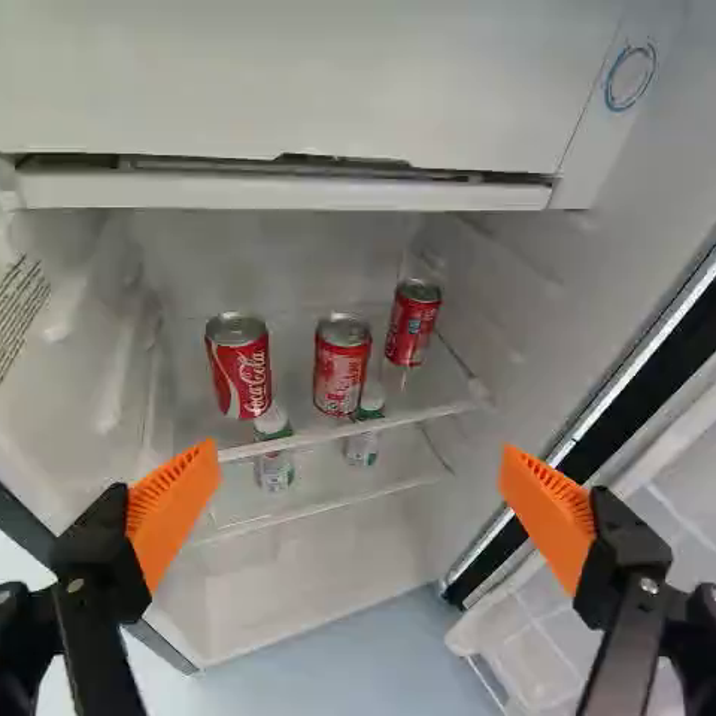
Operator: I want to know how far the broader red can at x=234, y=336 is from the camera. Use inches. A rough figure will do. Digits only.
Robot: 13
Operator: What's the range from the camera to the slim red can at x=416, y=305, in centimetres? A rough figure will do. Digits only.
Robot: 41
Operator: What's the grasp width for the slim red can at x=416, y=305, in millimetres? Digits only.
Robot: 51
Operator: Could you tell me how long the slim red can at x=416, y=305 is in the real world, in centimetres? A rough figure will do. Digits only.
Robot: 11
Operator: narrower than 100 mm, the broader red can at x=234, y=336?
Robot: Yes.
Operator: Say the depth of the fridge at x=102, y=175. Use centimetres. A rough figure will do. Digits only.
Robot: 17
